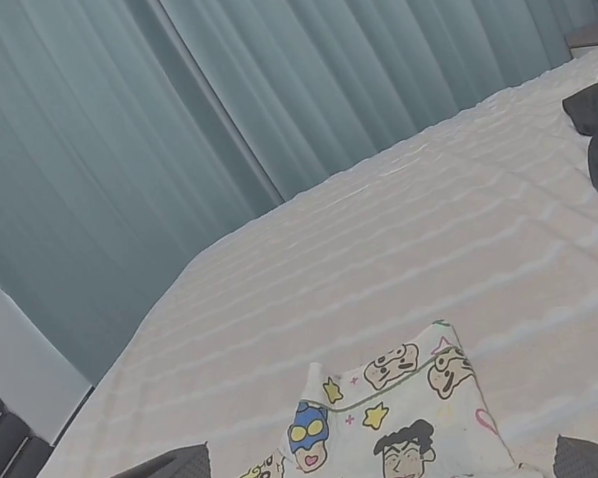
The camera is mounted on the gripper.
Checking the point at (148, 302) against the point at (253, 72), the farther from the camera turns out to be the point at (148, 302).
The camera's distance to the point at (157, 294) comes out to 1.78 m.
The point at (305, 424) appears at a camera distance of 0.27 m.
The point at (44, 293) is at a depth of 1.85 m.
The point at (476, 79) appears at a camera distance of 1.21 m.
The distance separating the point at (282, 388) and the point at (476, 79) is roughly 1.31 m.
The point at (282, 388) appears at a camera distance of 0.37 m.
Straight-line distance, the point at (305, 424) to the point at (253, 72): 1.29 m.
